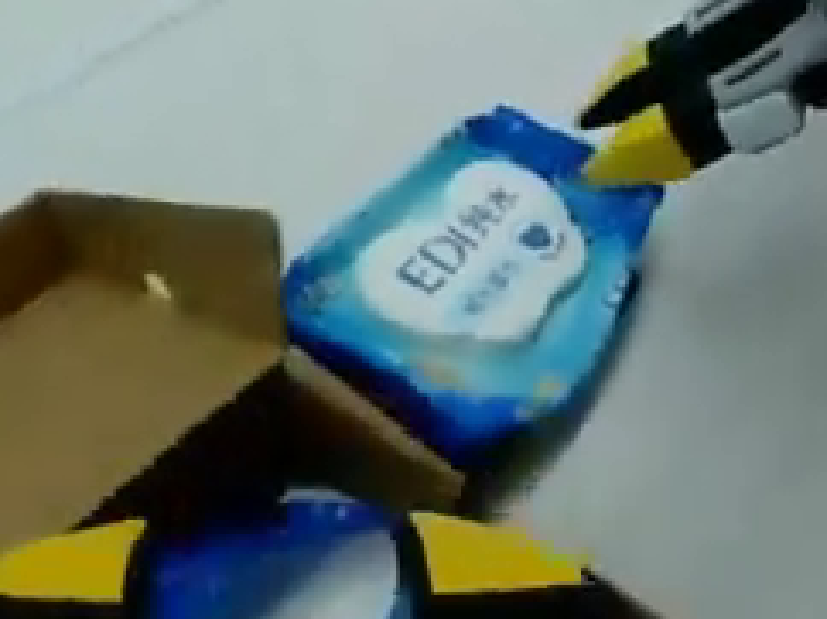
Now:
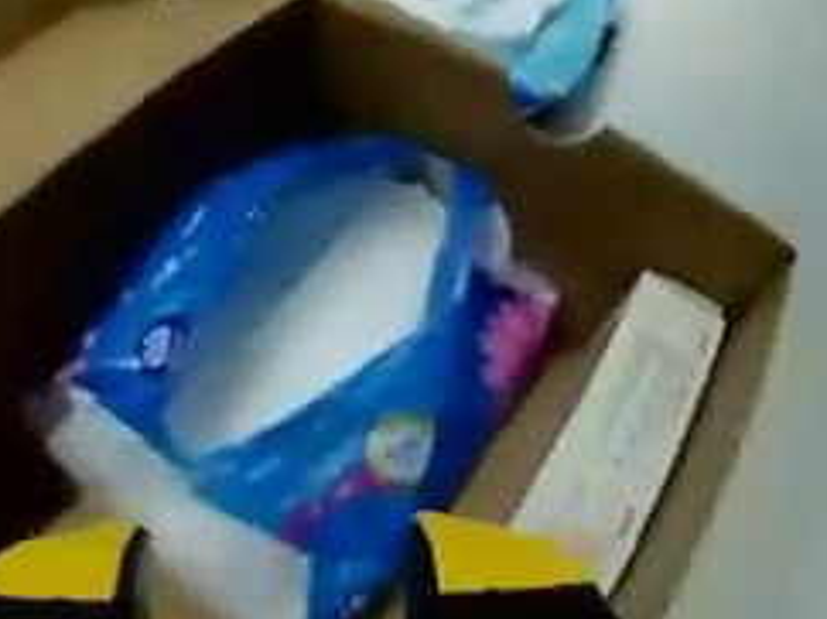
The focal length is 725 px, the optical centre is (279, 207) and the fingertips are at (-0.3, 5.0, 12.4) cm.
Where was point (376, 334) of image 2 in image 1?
out of view
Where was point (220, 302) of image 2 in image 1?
out of view
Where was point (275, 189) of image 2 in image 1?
[230, 570]
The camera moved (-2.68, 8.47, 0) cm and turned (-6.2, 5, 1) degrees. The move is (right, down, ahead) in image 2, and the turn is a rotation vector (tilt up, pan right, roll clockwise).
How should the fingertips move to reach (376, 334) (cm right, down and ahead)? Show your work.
In image 1: out of view, so can't triangulate
Depth: about 18.4 cm
Right of the camera = (x - centre x) * depth / focal length = (376 - 279) * 18.4 / 725 = 2.5 cm
Down from the camera = (y - centre y) * depth / focal length = (334 - 207) * 18.4 / 725 = 3.2 cm
From the fingertips = (right, down, depth) - fingertips = (2.5, 3.2, 18.4) - (-0.3, 5.0, 12.4) = (2.8, -1.8, 6.0) cm
Would closing now pinch that exact spot? no
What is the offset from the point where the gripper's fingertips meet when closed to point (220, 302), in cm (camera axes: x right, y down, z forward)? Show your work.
In image 1: out of view, so can't triangulate
Depth: about 18.1 cm
Right of the camera = (x - centre x) * depth / focal length = (220 - 279) * 18.1 / 725 = -1.5 cm
Down from the camera = (y - centre y) * depth / focal length = (302 - 207) * 18.1 / 725 = 2.4 cm
From the fingertips = (right, down, depth) - fingertips = (-1.5, 2.4, 18.1) - (-0.3, 5.0, 12.4) = (-1.2, -2.6, 5.7) cm
Would closing now pinch that exact spot? no
